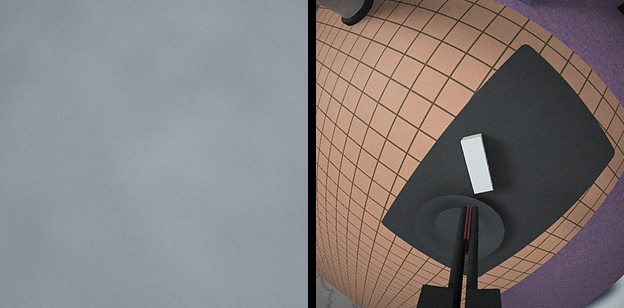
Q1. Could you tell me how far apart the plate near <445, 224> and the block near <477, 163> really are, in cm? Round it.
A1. Estimated: 16 cm.

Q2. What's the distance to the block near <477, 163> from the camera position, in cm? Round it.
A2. It's roughly 22 cm from the lens.

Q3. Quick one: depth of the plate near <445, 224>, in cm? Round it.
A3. 30 cm from the camera.

